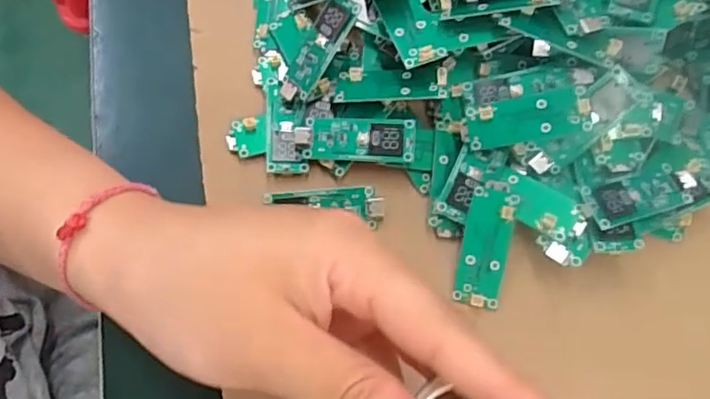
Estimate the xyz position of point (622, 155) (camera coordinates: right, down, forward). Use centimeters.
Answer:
(11.0, -1.9, 25.6)

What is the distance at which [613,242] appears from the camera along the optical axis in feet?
0.81

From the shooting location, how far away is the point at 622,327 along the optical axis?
0.26 meters

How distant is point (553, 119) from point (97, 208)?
0.580 feet

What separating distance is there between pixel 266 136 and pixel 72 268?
0.368 ft

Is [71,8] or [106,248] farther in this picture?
[71,8]

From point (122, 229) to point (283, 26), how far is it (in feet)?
0.47

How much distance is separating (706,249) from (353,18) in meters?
0.18

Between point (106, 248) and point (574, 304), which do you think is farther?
point (574, 304)

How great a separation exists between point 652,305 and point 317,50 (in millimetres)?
176

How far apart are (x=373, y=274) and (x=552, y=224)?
0.11 meters

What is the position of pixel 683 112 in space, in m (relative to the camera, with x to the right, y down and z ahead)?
(0.136, -0.036, 0.259)

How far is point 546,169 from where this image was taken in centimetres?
26.4

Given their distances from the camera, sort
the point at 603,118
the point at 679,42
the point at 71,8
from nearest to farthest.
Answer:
the point at 603,118, the point at 679,42, the point at 71,8

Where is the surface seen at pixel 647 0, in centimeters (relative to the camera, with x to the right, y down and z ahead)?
(12.6, -8.6, 26.6)

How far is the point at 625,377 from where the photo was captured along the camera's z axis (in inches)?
9.97

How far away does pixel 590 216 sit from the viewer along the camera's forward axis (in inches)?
9.72

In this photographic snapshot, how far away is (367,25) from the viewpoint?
267 millimetres

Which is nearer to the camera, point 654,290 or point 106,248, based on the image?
point 106,248

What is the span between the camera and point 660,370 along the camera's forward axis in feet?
0.83

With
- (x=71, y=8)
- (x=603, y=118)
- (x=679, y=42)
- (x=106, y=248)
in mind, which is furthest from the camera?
(x=71, y=8)

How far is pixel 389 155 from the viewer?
0.856 ft

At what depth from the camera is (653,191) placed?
25.5 centimetres
